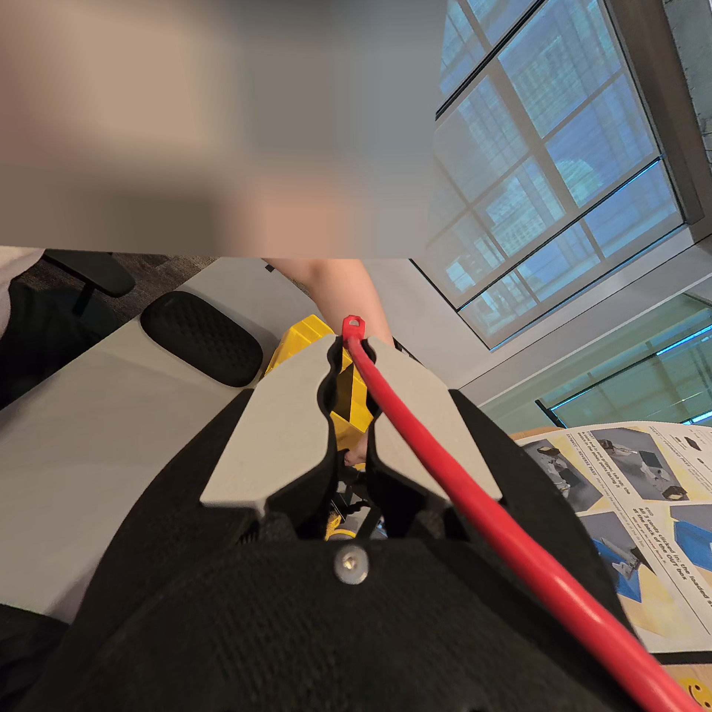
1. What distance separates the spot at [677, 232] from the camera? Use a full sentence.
In camera coordinates, the spot at [677, 232] has a depth of 2778 mm.
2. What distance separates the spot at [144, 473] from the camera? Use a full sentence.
In camera coordinates, the spot at [144, 473] has a depth of 322 mm.
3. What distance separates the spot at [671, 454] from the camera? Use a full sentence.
In camera coordinates, the spot at [671, 454] has a depth of 448 mm.
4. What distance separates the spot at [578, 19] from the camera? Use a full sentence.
In camera coordinates, the spot at [578, 19] has a depth of 2093 mm.
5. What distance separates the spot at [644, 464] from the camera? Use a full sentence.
In camera coordinates, the spot at [644, 464] has a depth of 443 mm.
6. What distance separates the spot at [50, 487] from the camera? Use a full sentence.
In camera coordinates, the spot at [50, 487] has a depth of 264 mm.
